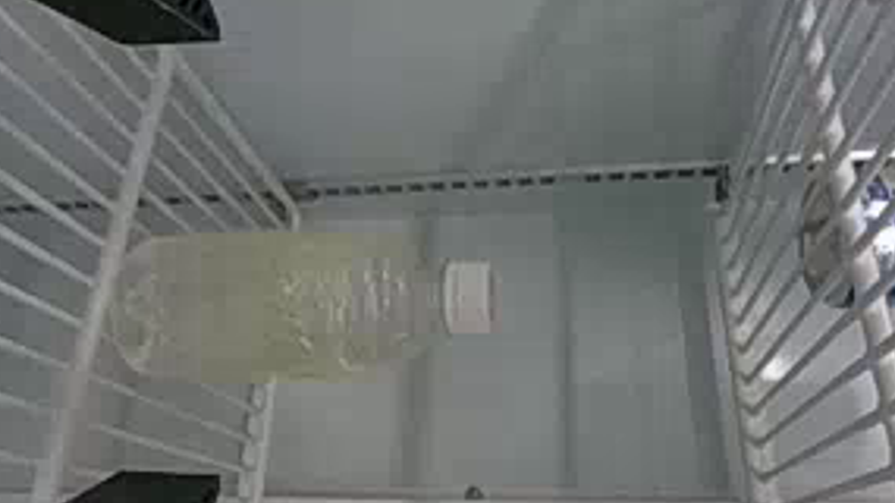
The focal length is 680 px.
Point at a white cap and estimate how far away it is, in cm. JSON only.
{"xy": [466, 300], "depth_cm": 26.6}
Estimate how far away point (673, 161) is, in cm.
41.0
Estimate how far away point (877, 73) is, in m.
0.34
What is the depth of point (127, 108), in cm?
37.2
